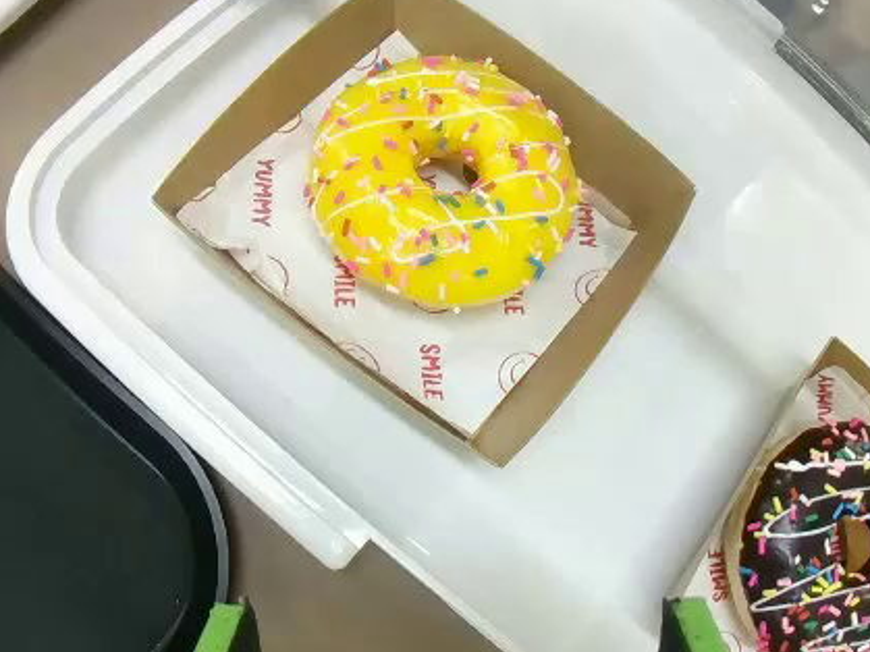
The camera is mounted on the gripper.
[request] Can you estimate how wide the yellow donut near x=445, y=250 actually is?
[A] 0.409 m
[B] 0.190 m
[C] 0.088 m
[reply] [C] 0.088 m
